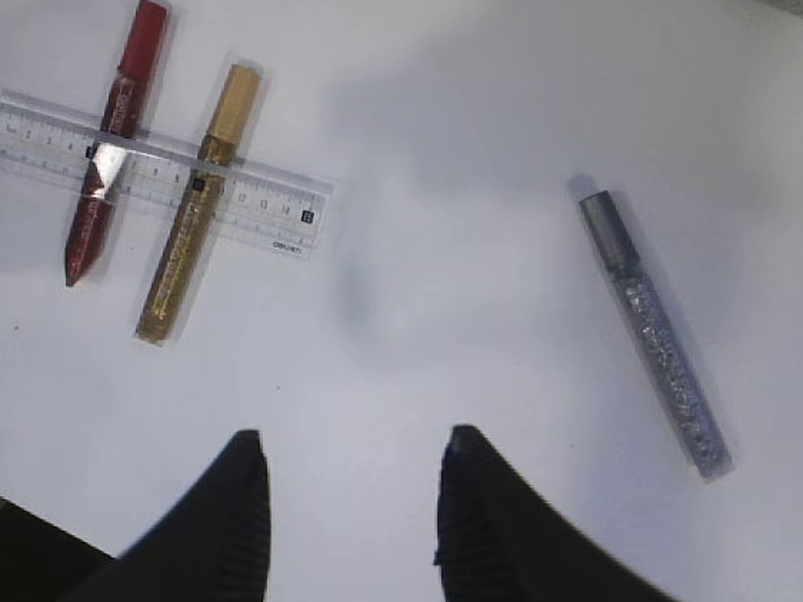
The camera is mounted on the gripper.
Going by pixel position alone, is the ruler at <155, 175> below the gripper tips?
No.
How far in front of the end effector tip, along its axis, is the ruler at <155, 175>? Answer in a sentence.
Only counting the approach direction, the ruler at <155, 175> is forward of the fingertip plane by 21.4 centimetres.
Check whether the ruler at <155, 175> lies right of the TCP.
no
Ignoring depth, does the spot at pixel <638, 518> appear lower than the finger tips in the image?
Yes.
